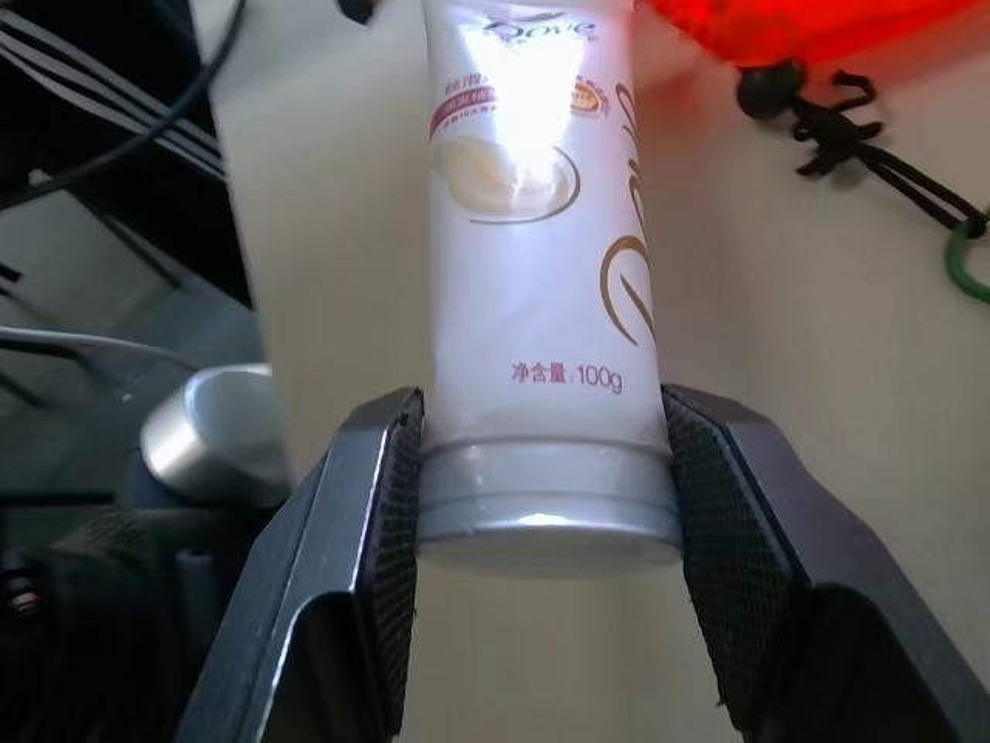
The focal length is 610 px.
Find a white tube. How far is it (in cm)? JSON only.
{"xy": [548, 452], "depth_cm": 8.0}
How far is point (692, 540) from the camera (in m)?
0.079
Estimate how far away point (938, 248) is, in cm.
13.6
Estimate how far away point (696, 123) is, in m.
0.173
